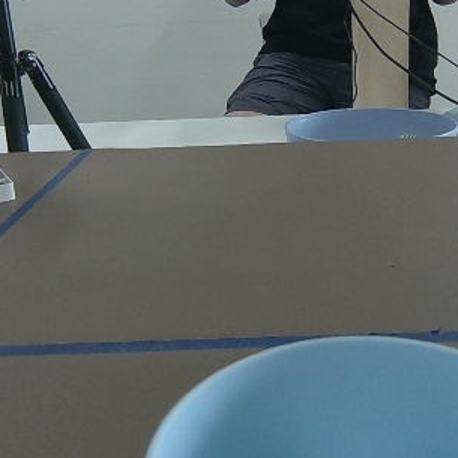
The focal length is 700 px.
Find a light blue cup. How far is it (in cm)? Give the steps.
Position in the image: (350, 123)
Endpoints: (285, 126), (457, 122)
Size in the image = sqrt((457 - 285)^2 + (126 - 122)^2) = 172 px
Real size: about 19.8 cm
Depth = focal length * real size / size in the image = 700 * 19.8 / 172 = 80.6 cm
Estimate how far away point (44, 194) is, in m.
0.567
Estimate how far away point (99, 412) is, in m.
0.278
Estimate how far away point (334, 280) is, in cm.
38.9
